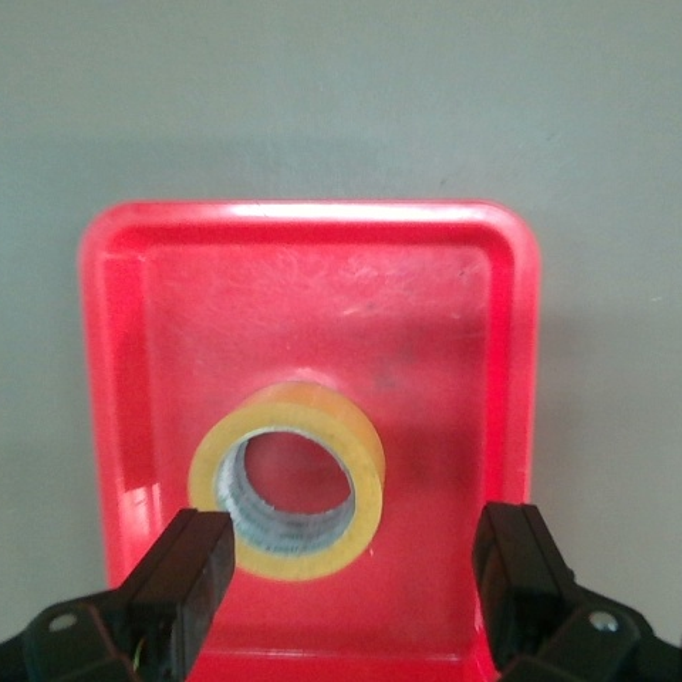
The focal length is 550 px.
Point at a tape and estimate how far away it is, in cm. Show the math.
Location: (280, 546)
Opposite edges: (238, 407), (354, 558)
Span in pixels = sqrt((354 - 238)**2 + (558 - 407)**2) = 190 px
True span ~ 11.1 cm
Depth = focal length * true span / span in pixels = 550 * 11.1 / 190 = 32.1 cm
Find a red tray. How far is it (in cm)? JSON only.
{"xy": [394, 304], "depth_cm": 34.1}
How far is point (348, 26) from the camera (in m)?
0.317
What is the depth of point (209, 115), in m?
0.328
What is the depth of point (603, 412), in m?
0.350
